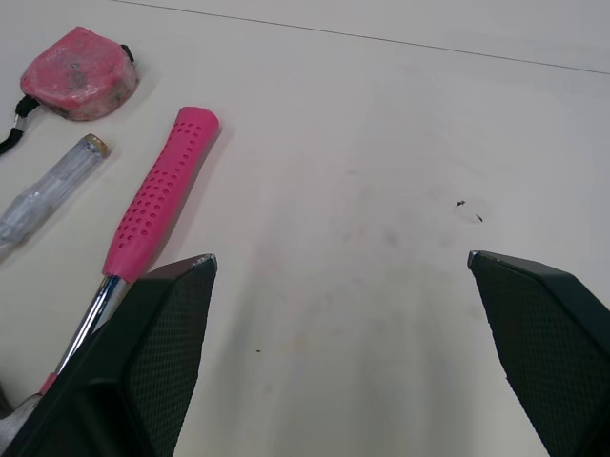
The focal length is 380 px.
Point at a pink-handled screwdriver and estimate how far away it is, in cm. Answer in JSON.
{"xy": [149, 216], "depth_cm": 17.5}
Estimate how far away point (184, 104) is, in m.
0.232
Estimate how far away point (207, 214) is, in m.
0.192
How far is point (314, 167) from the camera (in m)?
0.204
